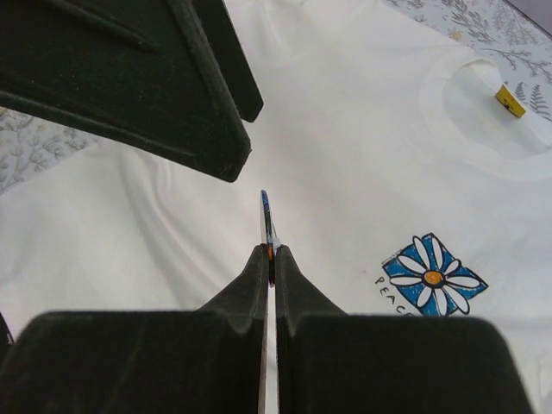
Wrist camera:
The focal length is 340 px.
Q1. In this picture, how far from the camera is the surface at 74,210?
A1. 15.0 inches.

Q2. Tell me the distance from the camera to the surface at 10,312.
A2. The surface at 10,312 sits about 13.6 inches away.

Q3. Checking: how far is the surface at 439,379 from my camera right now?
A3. Its depth is about 1.2 inches.

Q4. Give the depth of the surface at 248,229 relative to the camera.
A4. The surface at 248,229 sits about 14.4 inches away.

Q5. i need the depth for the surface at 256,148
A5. Somewhere near 15.6 inches.

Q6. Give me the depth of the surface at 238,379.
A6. About 1.9 inches from the camera.

